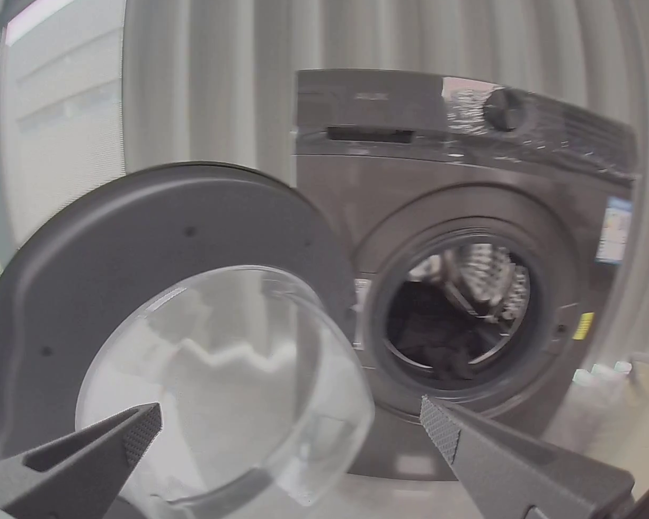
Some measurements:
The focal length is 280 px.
Relative to the camera, the spot at pixel (x=323, y=518) sits at a depth of 0.463 m.
Looking through the camera, the spot at pixel (x=394, y=287) is about 0.421 m away.
The straight-line distance between the spot at pixel (x=354, y=298) and the spot at pixel (x=394, y=287) is 0.084 m.
